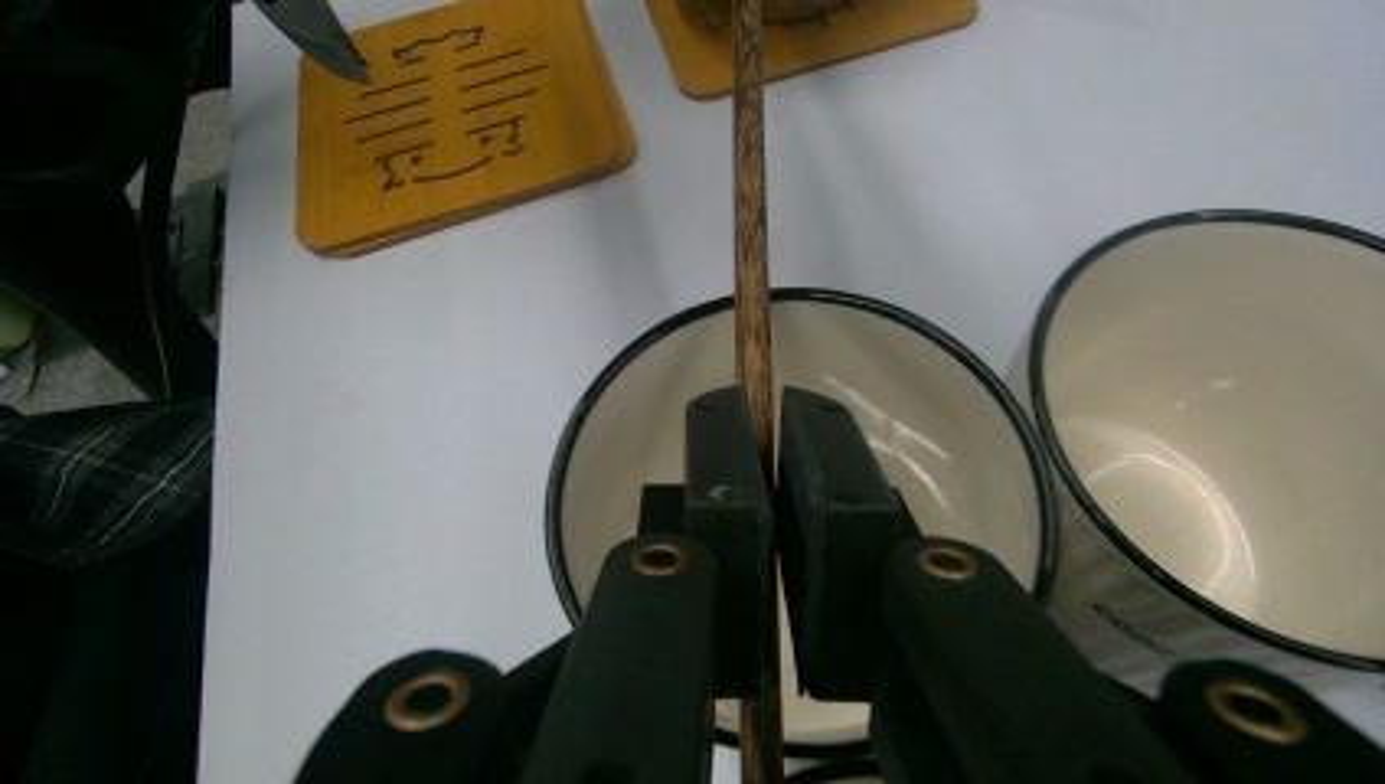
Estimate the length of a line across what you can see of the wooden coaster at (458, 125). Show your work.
Real size ~ 14.6 cm
Edge pixels: (297, 162), (605, 62)
Apparent size = sqrt((605 - 297)**2 + (162 - 62)**2) = 324 px
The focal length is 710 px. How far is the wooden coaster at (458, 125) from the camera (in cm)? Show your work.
Depth = focal length * real size / apparent size = 710 * 14.6 / 324 = 32.0 cm
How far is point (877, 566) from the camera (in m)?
0.07
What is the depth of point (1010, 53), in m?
0.31
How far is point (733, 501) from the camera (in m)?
0.07
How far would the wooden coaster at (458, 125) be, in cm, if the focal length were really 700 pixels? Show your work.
Depth = focal length * real size / apparent size = 700 * 14.6 / 324 = 31.5 cm
